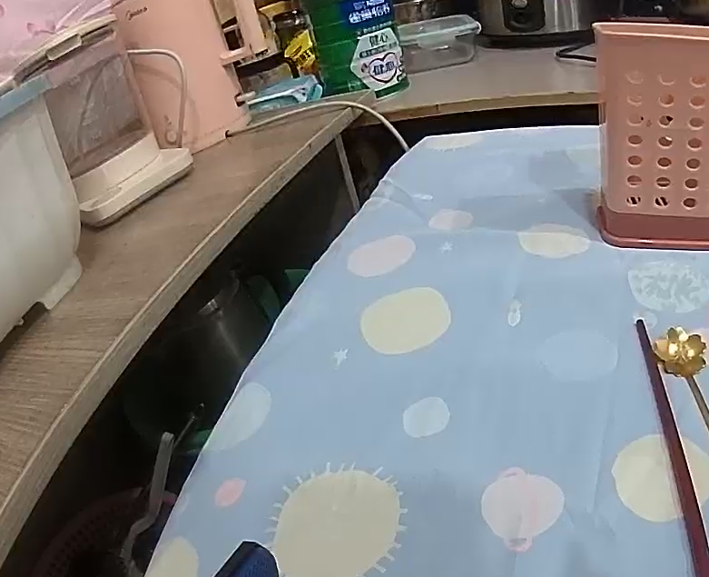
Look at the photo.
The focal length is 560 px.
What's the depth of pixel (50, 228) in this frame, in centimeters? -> Somewhere near 41.3cm.
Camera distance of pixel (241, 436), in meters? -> Pixel (241, 436) sits about 0.296m away.
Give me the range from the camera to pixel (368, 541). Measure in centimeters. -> I'd say 21.8cm.
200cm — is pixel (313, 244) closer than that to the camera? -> Yes
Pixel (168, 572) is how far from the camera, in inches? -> Maybe 9.3in.
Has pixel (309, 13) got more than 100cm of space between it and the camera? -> No
